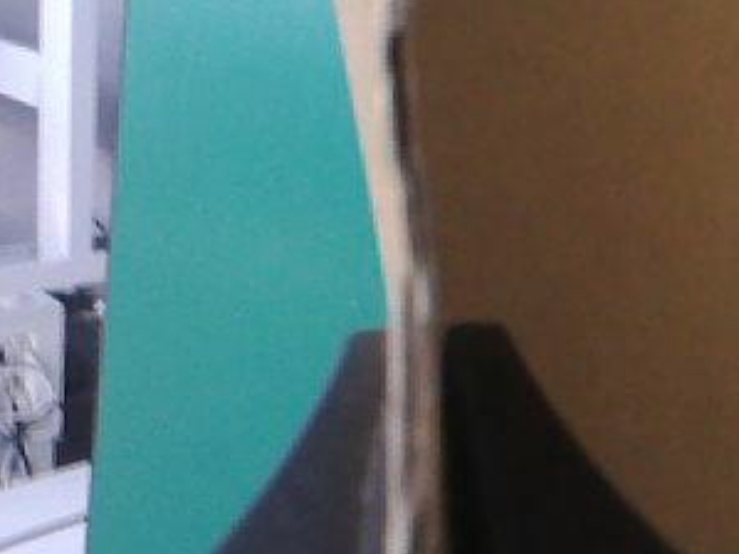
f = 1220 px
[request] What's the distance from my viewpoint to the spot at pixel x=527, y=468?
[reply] 9.1 cm
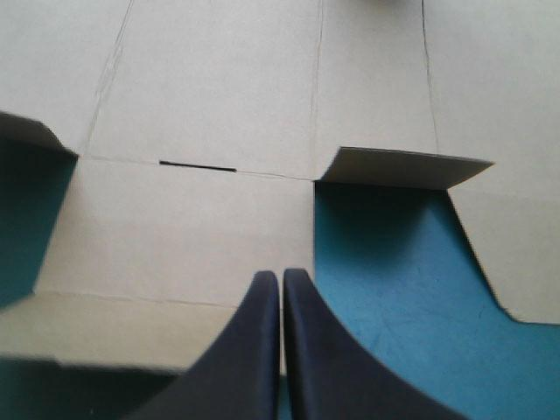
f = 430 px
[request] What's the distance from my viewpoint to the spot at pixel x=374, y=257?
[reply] 28.3 cm
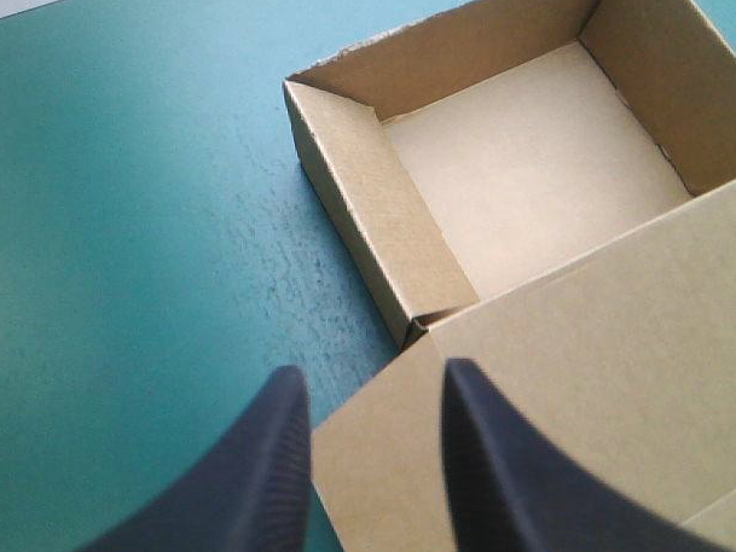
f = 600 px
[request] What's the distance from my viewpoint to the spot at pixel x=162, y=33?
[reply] 47.9 cm
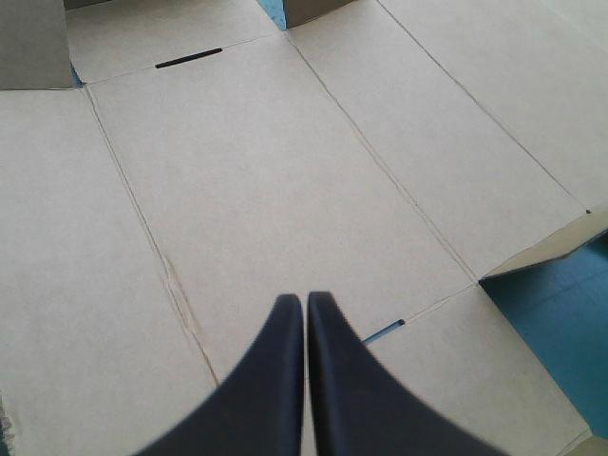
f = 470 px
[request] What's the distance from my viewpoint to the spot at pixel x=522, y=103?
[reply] 43.6 cm
